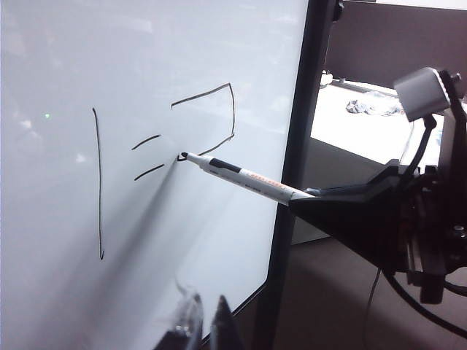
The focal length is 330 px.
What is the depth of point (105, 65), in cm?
22.1
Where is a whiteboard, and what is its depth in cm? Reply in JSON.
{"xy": [59, 73], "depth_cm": 20.1}
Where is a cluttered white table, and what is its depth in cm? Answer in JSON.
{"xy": [365, 109], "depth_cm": 117.1}
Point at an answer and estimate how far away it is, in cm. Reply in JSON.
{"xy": [218, 88], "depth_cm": 31.2}
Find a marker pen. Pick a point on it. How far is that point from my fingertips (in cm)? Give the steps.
Where the fingertips would meet: at (207, 308), depth ≈ 9.5 cm
Marker pen: at (248, 179), depth ≈ 27.5 cm
Ahead = object depth - fingertip depth = 27.5 - 9.5 = 18.0 cm
Right of the fingertips ≈ 1.7 cm
Down from the fingertips ≈ -3.5 cm
Straight-line distance = √(ahead² + right² + down²) = √(18.0² + 1.7² + (-3.5)²) = 18.4 cm
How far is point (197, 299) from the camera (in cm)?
41.9
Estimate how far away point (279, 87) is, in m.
0.392
